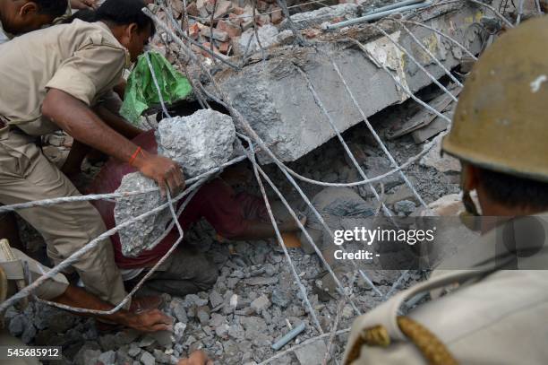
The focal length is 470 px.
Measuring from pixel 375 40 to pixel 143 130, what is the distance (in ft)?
5.54

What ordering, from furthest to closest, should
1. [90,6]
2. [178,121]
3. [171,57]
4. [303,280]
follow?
[171,57]
[90,6]
[303,280]
[178,121]

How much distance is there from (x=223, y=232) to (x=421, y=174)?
135cm

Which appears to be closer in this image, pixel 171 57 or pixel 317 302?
pixel 317 302

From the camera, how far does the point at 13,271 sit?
1.73m

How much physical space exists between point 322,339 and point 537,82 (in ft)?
5.71

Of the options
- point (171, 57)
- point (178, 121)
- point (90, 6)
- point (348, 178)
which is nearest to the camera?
point (178, 121)

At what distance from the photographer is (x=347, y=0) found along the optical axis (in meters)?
5.23

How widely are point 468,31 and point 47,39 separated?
10.1 feet

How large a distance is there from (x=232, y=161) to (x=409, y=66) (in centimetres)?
165

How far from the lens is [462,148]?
1031mm

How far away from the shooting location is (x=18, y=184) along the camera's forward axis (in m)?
2.34

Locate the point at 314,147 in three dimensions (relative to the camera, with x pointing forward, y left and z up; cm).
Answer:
(265, -23, 20)

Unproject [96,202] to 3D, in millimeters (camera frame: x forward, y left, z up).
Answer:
(2482, 941, -104)

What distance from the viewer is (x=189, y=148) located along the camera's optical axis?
2168 mm

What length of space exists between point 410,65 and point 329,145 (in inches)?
30.7

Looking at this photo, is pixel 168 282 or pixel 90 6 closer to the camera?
pixel 168 282

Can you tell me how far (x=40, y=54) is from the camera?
7.34 feet

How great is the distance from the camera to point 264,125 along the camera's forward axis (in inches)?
100

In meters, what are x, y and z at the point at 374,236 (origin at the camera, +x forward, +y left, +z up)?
(2.79, -0.60, -0.32)

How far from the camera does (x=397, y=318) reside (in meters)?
0.89

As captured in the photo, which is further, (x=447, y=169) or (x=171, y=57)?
(x=171, y=57)

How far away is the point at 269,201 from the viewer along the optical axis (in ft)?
10.2
